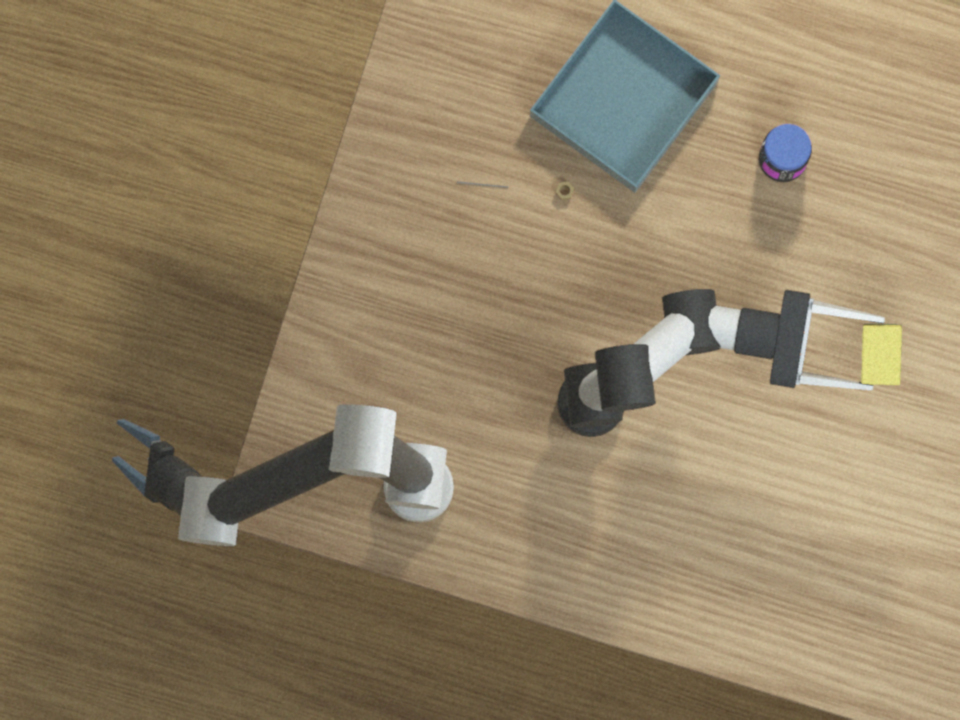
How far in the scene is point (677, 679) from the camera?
5.652 meters

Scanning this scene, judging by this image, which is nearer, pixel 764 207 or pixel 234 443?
pixel 764 207

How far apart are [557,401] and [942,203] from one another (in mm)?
689

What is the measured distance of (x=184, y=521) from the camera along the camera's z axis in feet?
14.552

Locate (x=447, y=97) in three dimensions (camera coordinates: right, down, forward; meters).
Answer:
(-0.052, -0.418, 4.931)

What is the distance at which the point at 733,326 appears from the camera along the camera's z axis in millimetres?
4667

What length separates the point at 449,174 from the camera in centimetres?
491.3

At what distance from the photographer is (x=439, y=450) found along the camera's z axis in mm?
4645

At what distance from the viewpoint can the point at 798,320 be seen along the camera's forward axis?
4.653 metres

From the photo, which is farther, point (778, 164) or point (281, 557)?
point (281, 557)

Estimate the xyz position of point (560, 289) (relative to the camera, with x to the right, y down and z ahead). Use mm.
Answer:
(127, -111, 4886)

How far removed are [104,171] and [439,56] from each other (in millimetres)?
1071

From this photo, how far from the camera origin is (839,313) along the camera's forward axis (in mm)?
4653

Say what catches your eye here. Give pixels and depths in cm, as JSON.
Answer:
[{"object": "sponge", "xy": [881, 354], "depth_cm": 465.7}]

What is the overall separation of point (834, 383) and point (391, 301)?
2.354 ft

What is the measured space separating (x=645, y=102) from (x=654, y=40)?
10.2 centimetres

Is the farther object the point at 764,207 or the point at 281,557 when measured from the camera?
the point at 281,557

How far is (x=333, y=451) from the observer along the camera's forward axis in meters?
4.259
